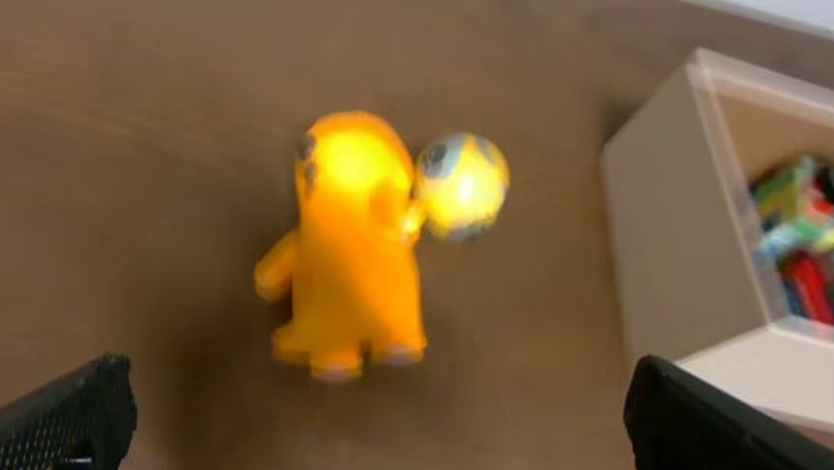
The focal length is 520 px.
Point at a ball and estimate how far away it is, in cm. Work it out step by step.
Location: (460, 184)
Endpoints: (461, 133), (461, 238)
Apparent size = 238 - 133 = 105 px
True size ≈ 6.4 cm
Distance from the camera = focal length * true size / apparent size = 520 * 6.4 / 105 = 31.7 cm
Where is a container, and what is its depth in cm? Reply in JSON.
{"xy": [673, 218], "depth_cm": 30.8}
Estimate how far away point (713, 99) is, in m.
0.34
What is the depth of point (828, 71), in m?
0.57
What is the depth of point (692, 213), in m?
0.29
